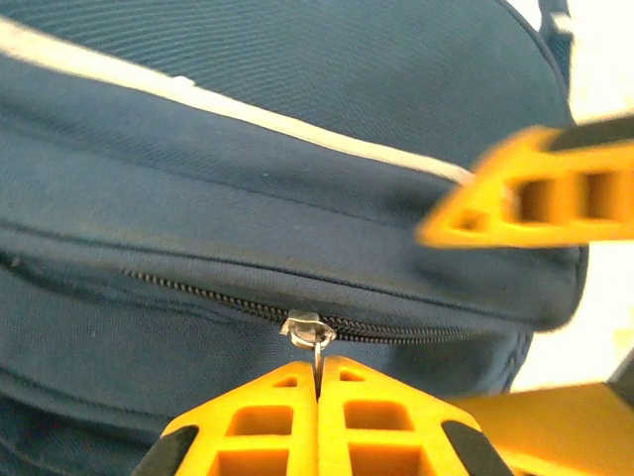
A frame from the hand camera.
How far from the camera would you say the point at (57, 388) is?
A) 13.9 cm
B) 7.7 cm
Answer: A)
Give the depth of the point at (371, 391) relative to the camera.
A) 12.7 cm
B) 7.3 cm
Answer: B)
Give me the range from the camera to the point at (83, 348).
A) 9.1 cm
B) 14.0 cm
Answer: B)
